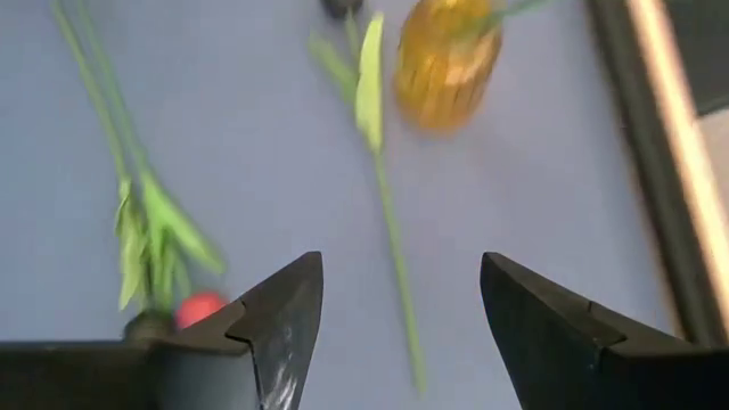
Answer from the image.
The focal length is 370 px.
Compute the distance from the fingertips to the stem at (x=401, y=269). Use a full sentence. The stem at (x=401, y=269) is located 0.174 metres from the end effector's fingertips.
